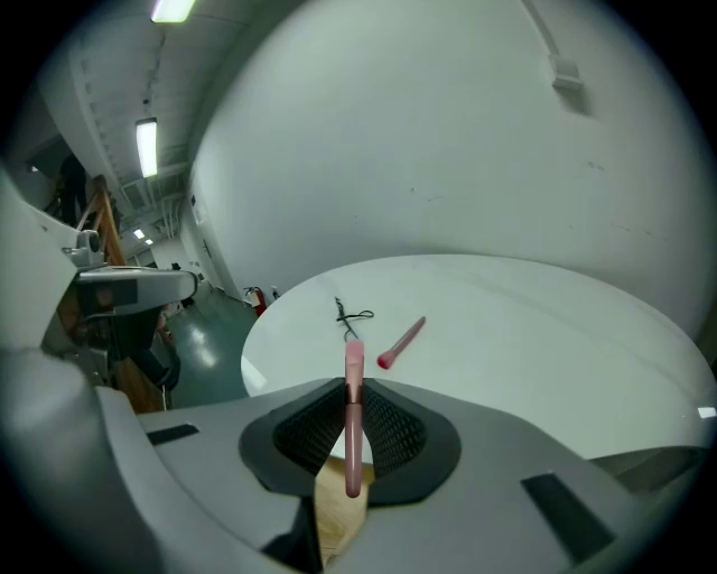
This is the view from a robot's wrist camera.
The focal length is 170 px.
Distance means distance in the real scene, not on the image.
The vector from point (373, 308) to point (332, 238) has a length of 56.6 centimeters.
Ranking point (373, 308) and point (411, 203) by depth, the farther comes out as point (411, 203).
In this image, the depth of point (485, 178) is roughly 35.6 centimeters.
